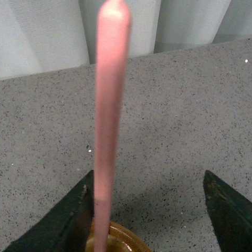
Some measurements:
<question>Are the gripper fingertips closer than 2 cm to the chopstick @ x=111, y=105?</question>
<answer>no</answer>
